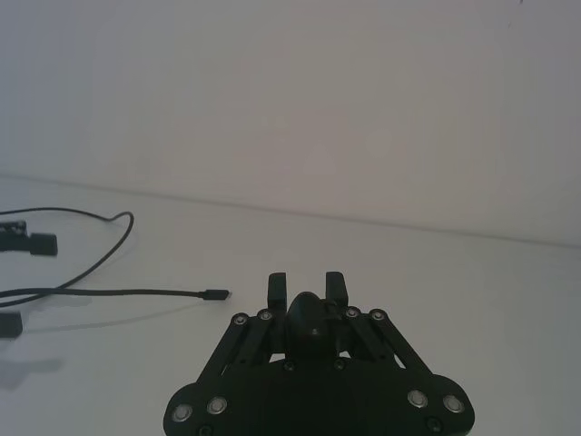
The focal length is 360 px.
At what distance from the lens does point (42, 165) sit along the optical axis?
0.77 m

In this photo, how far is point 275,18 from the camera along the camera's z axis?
0.52 meters

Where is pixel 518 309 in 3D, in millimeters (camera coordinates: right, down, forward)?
(274, 110, 427)

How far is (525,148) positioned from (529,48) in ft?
0.44

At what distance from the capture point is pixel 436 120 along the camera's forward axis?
0.53 meters

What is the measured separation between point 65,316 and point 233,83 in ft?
1.35

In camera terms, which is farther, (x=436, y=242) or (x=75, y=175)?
(x=75, y=175)

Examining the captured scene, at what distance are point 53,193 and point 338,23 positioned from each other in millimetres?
584

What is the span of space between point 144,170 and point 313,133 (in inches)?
13.96

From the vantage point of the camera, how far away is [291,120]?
0.58 metres

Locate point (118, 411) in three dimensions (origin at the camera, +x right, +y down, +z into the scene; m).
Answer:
(-0.153, 0.171, 0.312)

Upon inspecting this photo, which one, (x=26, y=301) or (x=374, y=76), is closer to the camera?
(x=26, y=301)

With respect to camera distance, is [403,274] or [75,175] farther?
[75,175]

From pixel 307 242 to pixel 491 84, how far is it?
1.116 feet

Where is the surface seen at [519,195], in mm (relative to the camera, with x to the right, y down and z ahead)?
(354, -35, 550)

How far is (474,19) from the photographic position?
1.494ft

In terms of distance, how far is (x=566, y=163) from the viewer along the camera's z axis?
0.51m

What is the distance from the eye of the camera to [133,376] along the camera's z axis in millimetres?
343

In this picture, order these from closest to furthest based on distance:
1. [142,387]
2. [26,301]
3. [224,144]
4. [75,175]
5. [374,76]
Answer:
[142,387], [26,301], [374,76], [224,144], [75,175]

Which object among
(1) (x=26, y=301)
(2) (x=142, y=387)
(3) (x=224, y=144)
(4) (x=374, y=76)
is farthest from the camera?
(3) (x=224, y=144)

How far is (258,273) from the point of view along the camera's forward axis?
47.8cm

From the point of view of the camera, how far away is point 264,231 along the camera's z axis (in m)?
0.57

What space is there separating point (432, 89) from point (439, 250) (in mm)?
237
